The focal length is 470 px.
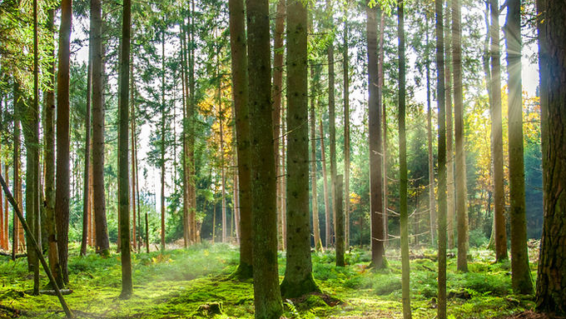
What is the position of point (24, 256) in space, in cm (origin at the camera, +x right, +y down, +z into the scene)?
(-954, 359, 1621)

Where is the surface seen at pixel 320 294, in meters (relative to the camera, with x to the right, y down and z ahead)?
(0.63, 2.37, 8.19)

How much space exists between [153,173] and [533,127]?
90.1 ft

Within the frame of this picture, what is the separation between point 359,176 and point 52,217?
31.0 metres

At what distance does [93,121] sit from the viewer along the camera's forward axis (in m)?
15.1

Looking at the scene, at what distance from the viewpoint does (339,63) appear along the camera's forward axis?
62.4 feet

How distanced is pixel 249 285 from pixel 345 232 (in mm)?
12581

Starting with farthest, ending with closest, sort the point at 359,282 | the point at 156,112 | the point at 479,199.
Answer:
the point at 479,199
the point at 156,112
the point at 359,282

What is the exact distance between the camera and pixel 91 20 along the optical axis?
1430cm

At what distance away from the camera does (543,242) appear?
6544 millimetres

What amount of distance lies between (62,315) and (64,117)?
4.67 m

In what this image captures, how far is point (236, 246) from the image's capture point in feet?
95.4

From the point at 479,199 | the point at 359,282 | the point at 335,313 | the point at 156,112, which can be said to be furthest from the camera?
the point at 479,199

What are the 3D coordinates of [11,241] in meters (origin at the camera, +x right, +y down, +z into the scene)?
(-22.33, 6.70, 36.04)

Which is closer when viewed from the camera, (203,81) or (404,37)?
(404,37)

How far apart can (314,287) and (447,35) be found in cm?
461

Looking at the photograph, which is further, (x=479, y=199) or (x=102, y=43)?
(x=479, y=199)

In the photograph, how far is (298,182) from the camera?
869 centimetres

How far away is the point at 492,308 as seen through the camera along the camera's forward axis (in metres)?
7.19

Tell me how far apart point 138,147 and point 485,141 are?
21.1 m

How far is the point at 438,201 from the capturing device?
192 inches

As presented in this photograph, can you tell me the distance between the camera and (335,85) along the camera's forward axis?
65.6 feet
